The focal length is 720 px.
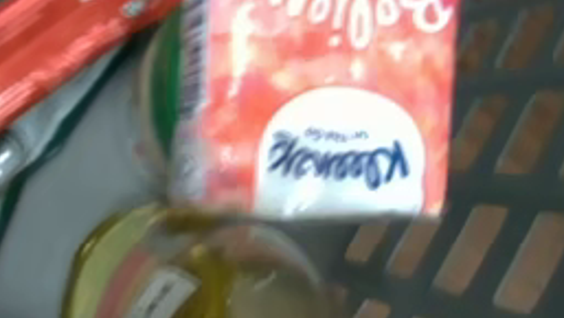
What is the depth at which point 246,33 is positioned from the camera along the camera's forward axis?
143 mm

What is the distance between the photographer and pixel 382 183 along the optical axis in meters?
0.15

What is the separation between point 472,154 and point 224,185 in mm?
106

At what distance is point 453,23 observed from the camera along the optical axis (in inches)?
6.16

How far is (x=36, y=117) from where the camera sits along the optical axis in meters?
0.21

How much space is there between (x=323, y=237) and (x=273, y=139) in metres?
0.11

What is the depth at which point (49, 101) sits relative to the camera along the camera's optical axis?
0.708 ft

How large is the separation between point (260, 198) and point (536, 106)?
10.3cm

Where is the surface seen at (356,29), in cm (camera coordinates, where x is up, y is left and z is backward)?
(2.5, -1.4, -15.0)

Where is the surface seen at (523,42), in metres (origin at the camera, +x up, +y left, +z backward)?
(0.034, -0.070, -0.236)

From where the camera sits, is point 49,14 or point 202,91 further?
point 49,14

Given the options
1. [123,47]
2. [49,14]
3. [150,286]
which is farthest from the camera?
[123,47]

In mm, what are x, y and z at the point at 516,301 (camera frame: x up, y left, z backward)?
(-34, -53, -178)

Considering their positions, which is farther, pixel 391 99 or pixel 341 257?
pixel 341 257

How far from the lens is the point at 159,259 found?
135 mm

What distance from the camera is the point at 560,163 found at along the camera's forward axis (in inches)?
7.65

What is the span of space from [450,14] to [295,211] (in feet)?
0.17

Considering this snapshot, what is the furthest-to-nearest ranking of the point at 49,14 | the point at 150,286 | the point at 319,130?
the point at 49,14, the point at 319,130, the point at 150,286

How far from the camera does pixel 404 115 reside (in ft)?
0.50

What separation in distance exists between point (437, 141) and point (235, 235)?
4.8 cm

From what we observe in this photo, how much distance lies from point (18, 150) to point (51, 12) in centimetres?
4.4

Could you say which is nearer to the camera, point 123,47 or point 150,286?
point 150,286

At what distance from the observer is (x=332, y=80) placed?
14.8 centimetres
